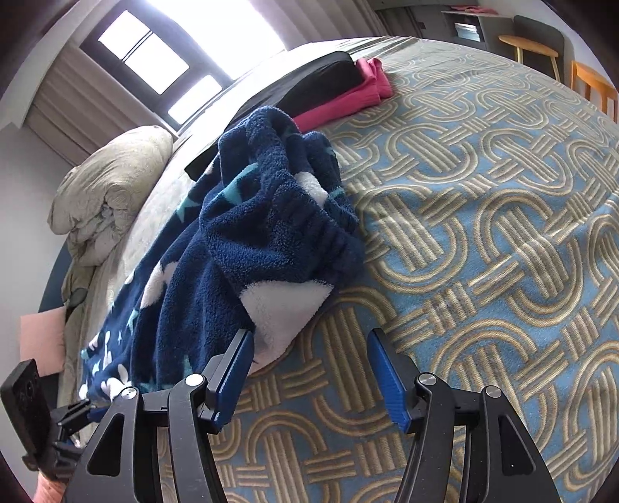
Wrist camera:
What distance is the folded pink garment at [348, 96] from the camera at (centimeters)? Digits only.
24.4
